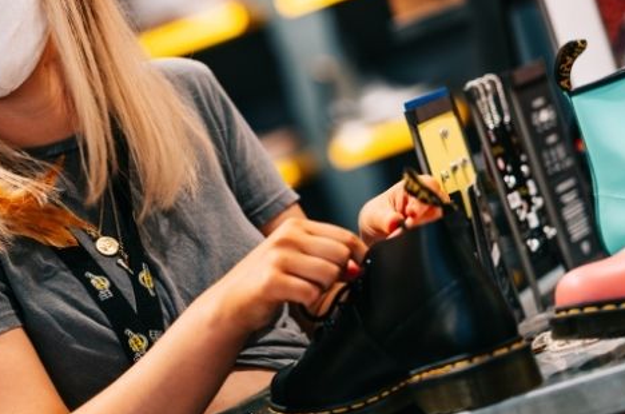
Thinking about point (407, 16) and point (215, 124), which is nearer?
point (215, 124)

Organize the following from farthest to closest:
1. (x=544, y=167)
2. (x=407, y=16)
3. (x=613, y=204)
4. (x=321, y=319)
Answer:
(x=407, y=16), (x=544, y=167), (x=613, y=204), (x=321, y=319)

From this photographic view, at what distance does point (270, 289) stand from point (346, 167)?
3469mm

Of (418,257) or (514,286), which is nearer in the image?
(418,257)

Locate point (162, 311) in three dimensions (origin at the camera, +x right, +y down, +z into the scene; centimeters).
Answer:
(-19, 13, 143)

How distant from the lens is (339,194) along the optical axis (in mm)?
4565

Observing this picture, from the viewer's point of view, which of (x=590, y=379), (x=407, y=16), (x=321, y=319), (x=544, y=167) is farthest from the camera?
(x=407, y=16)

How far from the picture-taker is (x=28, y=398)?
1.26 m

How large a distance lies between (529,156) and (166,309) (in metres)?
0.57

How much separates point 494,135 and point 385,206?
0.35 m

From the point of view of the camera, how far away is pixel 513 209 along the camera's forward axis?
1610mm

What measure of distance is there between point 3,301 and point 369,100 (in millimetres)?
3225

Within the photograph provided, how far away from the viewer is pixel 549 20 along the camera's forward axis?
183 centimetres

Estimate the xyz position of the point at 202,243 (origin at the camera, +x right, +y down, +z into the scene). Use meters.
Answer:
(-0.15, 0.05, 1.55)

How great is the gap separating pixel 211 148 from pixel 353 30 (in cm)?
304

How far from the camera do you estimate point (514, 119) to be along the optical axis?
1.64m

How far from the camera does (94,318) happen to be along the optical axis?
1.39 metres

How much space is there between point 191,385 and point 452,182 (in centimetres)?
46

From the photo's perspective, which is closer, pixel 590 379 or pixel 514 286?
pixel 590 379

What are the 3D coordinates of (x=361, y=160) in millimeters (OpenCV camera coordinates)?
(186, -177, 4464)

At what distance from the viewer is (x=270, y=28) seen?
15.1 feet

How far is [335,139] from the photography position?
14.8 ft

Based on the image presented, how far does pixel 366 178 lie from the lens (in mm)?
4547
